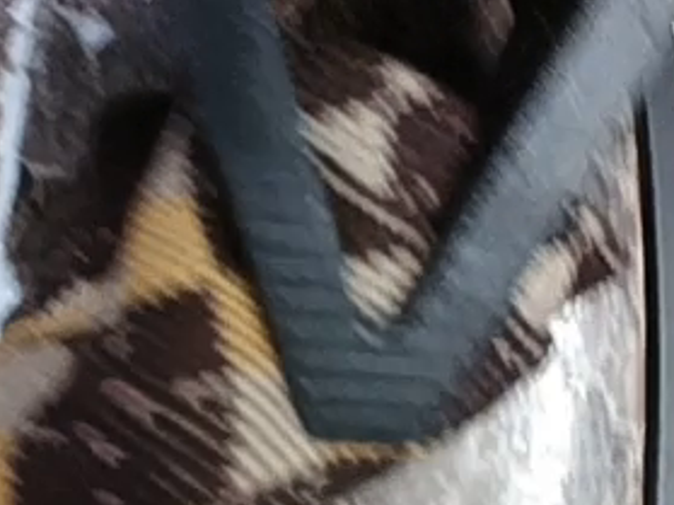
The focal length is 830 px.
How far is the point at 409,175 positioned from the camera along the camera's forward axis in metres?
0.093

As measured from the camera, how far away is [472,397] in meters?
0.099

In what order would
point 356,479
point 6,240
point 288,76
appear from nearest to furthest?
1. point 288,76
2. point 356,479
3. point 6,240

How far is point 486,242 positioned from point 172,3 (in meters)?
0.041

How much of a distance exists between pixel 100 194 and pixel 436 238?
0.068 m

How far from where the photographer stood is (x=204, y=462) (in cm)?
8.7

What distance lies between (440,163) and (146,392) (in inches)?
1.64

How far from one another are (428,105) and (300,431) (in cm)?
4.0

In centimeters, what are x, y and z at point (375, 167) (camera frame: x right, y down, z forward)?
(0.4, -0.9, 9.3)

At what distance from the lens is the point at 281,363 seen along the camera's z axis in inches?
3.62

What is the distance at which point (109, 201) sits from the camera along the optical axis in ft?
0.449

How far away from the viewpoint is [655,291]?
13.6 cm

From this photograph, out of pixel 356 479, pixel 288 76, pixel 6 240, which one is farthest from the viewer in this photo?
pixel 6 240

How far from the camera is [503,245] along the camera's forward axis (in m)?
0.088

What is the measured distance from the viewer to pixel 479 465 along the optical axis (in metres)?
0.125

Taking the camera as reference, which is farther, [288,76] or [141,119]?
[141,119]

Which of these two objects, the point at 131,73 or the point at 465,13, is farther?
the point at 131,73

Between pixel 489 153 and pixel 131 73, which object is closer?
pixel 489 153

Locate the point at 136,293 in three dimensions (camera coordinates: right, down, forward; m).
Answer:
(-0.023, 0.005, 0.093)

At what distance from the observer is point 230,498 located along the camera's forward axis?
89mm

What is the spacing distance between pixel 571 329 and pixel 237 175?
0.069 metres

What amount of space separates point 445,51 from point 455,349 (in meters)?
0.035

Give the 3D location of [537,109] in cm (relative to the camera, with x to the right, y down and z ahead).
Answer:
(2.0, -1.4, 8.2)
